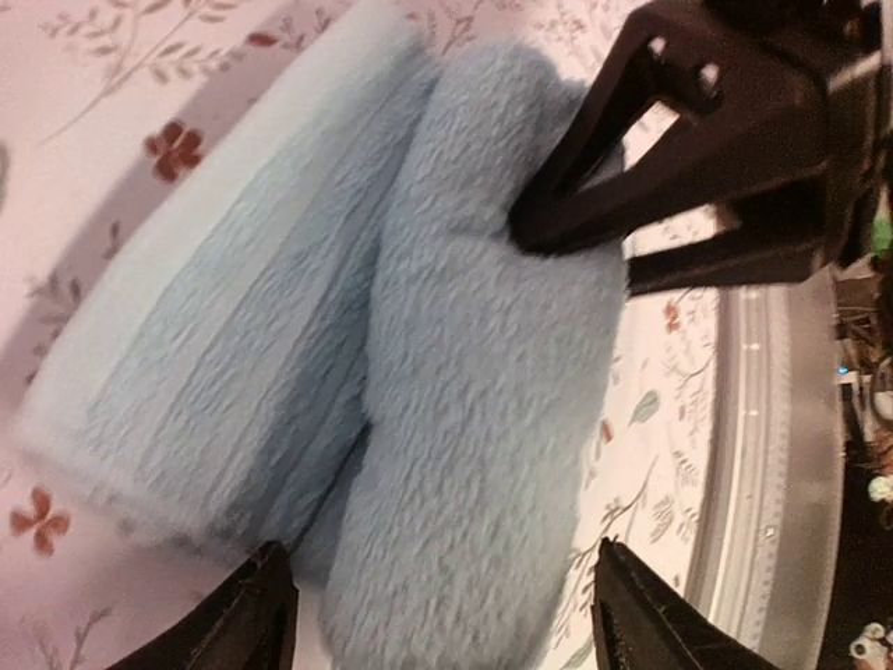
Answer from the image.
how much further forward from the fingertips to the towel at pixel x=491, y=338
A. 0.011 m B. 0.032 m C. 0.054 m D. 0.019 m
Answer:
B
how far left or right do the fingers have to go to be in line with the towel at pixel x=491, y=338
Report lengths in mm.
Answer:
Right by 10 mm.
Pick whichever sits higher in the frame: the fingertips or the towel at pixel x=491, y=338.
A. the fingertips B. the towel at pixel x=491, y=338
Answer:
B
